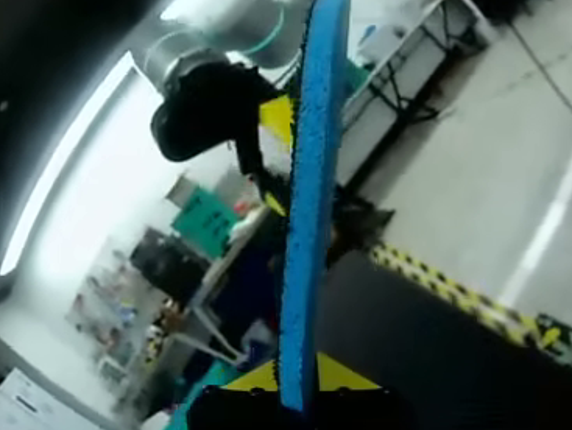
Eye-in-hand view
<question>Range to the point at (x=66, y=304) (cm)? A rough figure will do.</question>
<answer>292</answer>
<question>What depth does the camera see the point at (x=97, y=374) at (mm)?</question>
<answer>2920</answer>
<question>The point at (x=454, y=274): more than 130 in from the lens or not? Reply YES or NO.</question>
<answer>NO</answer>
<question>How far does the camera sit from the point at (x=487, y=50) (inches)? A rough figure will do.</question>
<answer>105</answer>
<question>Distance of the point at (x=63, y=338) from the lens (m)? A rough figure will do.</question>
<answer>2.94</answer>
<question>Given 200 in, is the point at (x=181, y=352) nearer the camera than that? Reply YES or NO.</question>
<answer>YES</answer>
